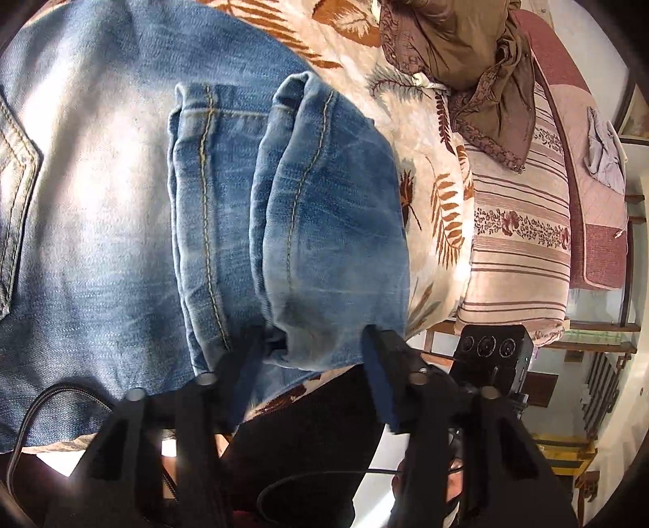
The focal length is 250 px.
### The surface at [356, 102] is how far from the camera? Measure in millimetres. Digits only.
190

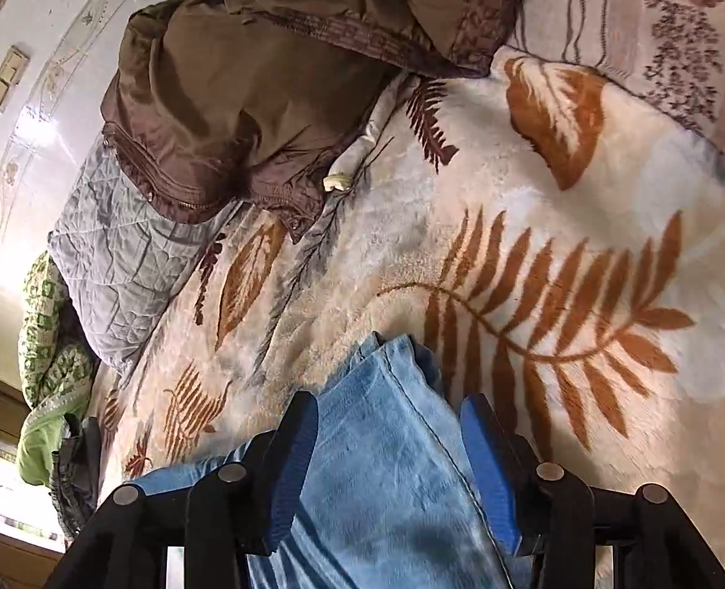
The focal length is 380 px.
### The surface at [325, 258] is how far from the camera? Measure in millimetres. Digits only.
332

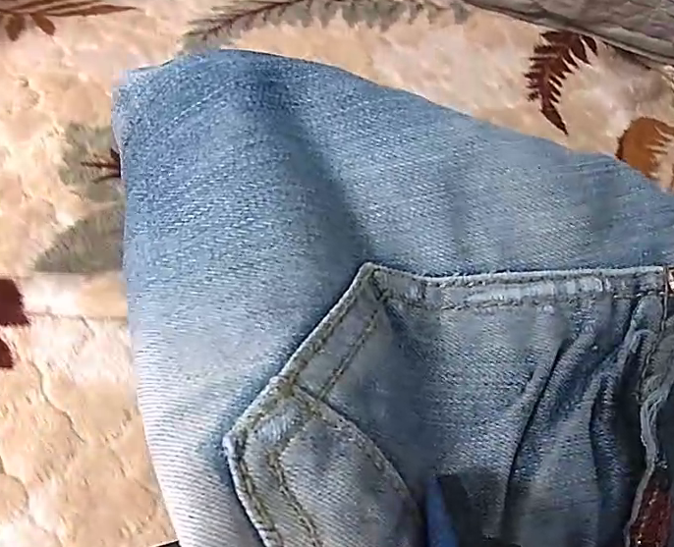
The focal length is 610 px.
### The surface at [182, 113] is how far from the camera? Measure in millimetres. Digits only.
150

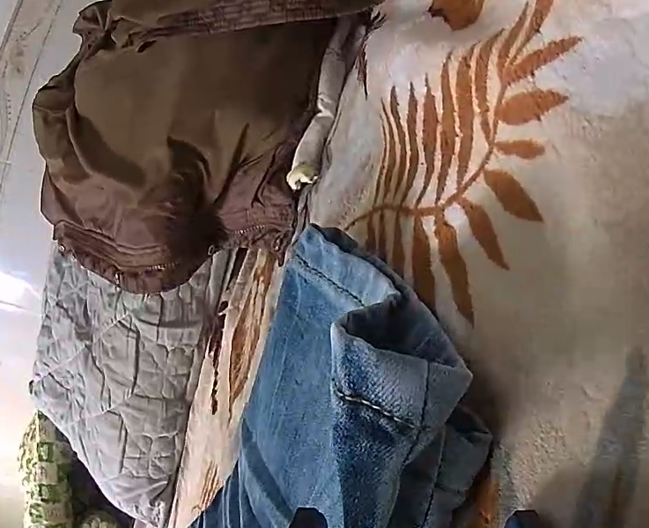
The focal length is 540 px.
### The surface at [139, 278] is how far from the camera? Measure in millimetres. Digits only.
509

